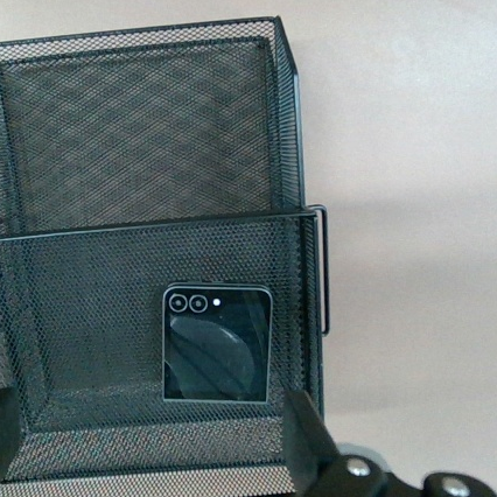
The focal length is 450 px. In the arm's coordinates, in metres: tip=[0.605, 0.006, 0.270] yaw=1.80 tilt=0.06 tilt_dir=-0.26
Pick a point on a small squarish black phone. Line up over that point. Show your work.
Small squarish black phone: pixel (216, 344)
Going straight down, the gripper lands at: (171, 296)
Gap right in the image ≈ 0.029 m
Gap up in the image ≈ -0.033 m
Image right, in the arm's axes = (cos(yaw), sin(yaw)) = (cos(1.80), sin(1.80)) = (-0.227, 0.974)
Image up, in the arm's axes = (-sin(yaw), cos(yaw)) = (-0.974, -0.227)
Move = gap right × image right + gap up × image up = 0.029 × (-0.227, 0.974) + (-0.033) × (-0.974, -0.227) = (0.026, 0.036) m
Goal = tip + move = (0.605, 0.006) + (0.026, 0.036) = (0.631, 0.042) m
Distance to move = √(0.026² + 0.036²) = 0.044 m
Already lined up (within 0.02 m)? 0.044 ≥ 0.02, so no
